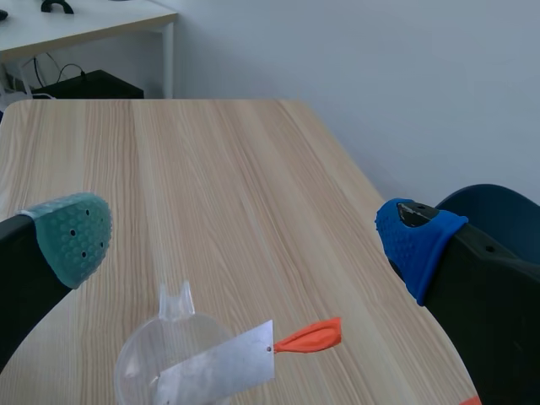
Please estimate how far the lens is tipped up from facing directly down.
47 degrees
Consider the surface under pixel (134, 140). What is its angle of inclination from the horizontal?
0 degrees
